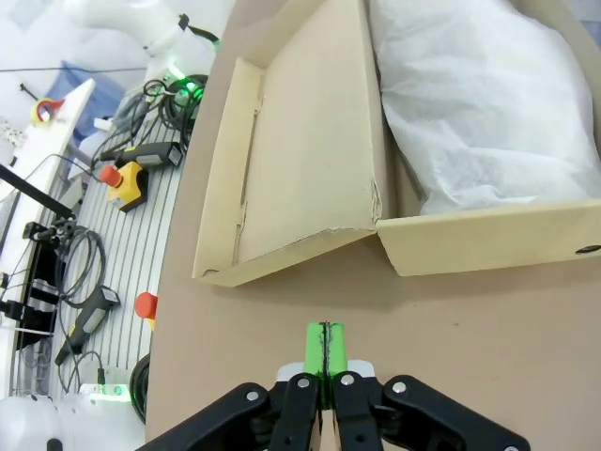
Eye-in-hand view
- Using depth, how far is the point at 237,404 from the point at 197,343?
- Straight-line distance, the point at 237,404 to the point at 197,343: 29.5 centimetres.
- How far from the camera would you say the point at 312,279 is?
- The point at 312,279 appears at a camera distance of 31.6 centimetres.
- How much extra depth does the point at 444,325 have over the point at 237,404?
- With the point at 237,404 set to zero depth, the point at 444,325 sits at 16.0 centimetres.
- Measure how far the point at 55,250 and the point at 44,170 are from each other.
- The vector from the point at 55,250 to the point at 44,170 has a length of 37.3 centimetres.
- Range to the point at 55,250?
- Looking through the camera, the point at 55,250 is about 73.2 centimetres away.
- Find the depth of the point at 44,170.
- The picture puts the point at 44,170 at a depth of 90.8 centimetres.
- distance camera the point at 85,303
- From the lens, the point at 85,303 is about 59.1 centimetres away.
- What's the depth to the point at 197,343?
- The point at 197,343 sits 35.7 centimetres from the camera.
